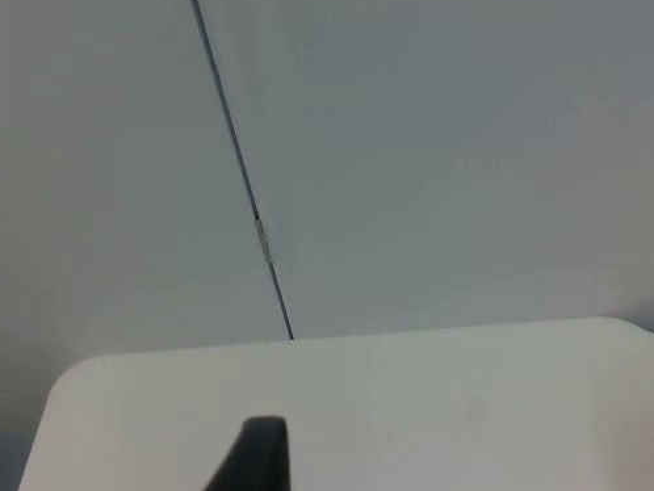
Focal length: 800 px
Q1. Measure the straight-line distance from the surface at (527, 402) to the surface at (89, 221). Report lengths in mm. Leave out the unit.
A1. 367

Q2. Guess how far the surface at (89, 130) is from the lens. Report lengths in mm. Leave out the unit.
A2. 557

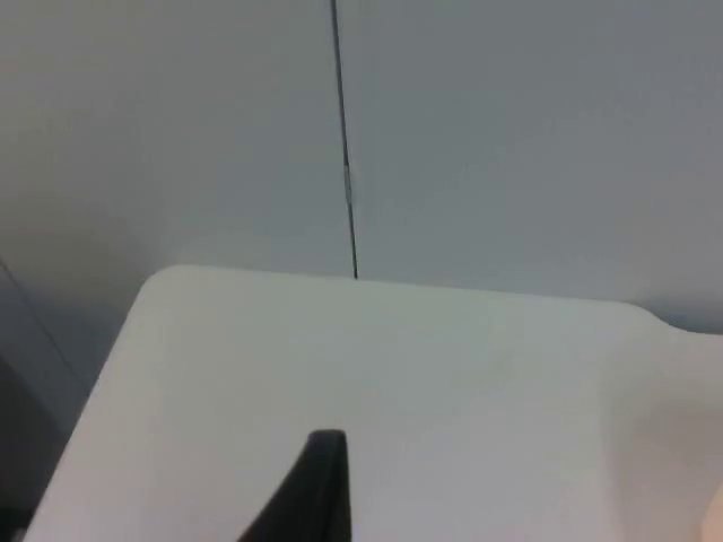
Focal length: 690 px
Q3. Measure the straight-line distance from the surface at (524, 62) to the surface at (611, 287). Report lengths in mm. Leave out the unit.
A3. 256

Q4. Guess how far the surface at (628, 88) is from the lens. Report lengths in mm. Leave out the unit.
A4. 502

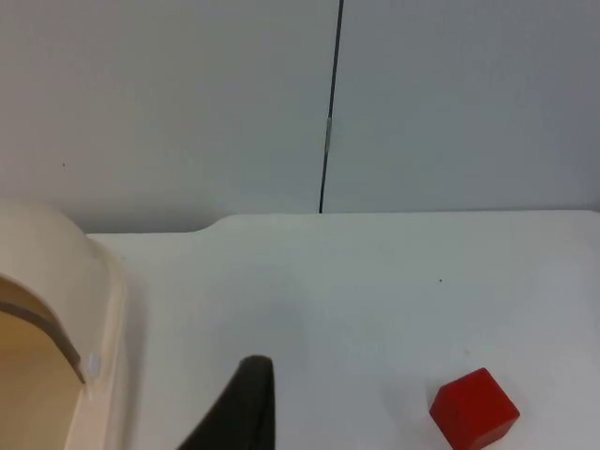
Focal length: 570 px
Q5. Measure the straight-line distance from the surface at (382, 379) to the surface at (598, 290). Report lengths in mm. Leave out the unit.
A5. 282

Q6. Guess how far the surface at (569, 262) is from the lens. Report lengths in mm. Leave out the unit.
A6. 671

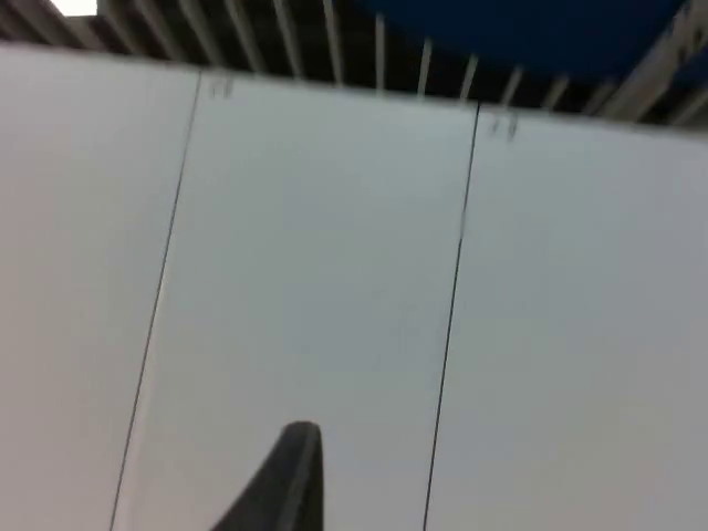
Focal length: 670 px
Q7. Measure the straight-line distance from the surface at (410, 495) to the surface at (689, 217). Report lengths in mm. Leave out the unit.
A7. 470

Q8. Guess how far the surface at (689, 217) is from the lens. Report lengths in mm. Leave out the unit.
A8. 818

